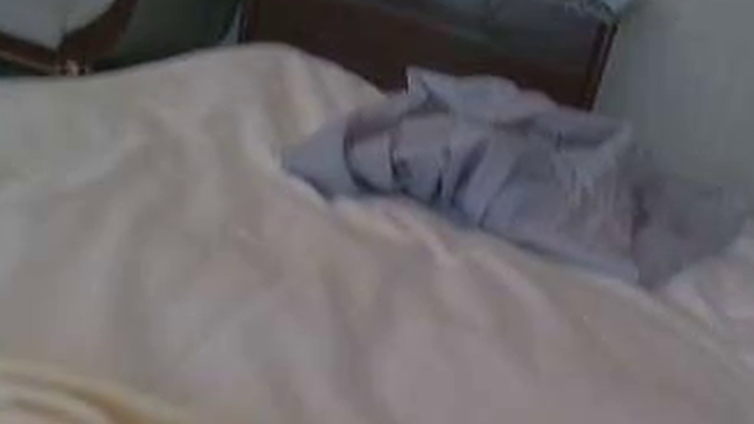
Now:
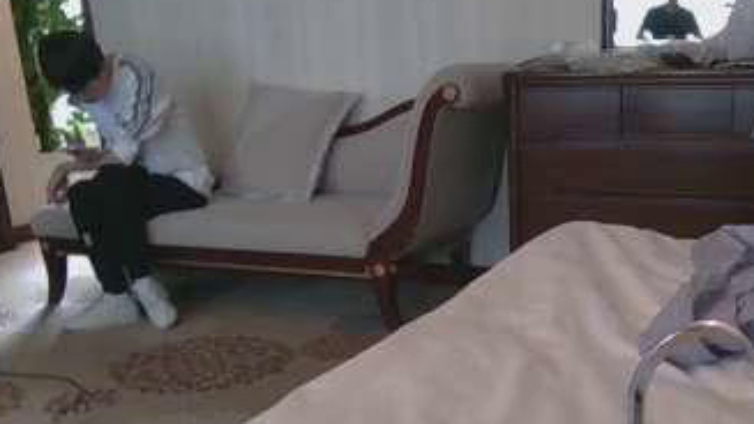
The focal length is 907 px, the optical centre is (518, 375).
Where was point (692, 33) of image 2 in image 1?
out of view
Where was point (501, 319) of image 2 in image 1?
[146, 107]
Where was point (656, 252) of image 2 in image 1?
[349, 93]
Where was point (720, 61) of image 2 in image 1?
out of view
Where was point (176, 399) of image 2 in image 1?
out of view
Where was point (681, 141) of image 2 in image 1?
[430, 16]
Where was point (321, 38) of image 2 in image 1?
out of view
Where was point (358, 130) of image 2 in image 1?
out of view
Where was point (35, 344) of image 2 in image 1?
out of view
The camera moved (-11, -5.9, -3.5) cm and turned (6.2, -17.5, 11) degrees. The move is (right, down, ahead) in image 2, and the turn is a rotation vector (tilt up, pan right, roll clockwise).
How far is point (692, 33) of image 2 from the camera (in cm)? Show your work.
Same point in image 1: out of view, so can't triangulate
Depth by eye ≈ 317.1 cm
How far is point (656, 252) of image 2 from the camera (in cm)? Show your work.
Same point in image 1: (349, 93)
Lens distortion: small
Corrected for the turn = (349, 93) rotated by (-6.2, 17.5, -11) degrees = (588, 211)
Shift in x = 588 − 656 = -68 px
Pixels from centre = 588 − 518 = 70 px
Depth = (focal length × move right − pixels from centre × move ahead) ÷ shift = (907 × (-11) − 70 × (-3.5)) ÷ (-68) = (-9977 − (-245)) ÷ (-68) = -9732 ÷ (-68) = 143.1 cm
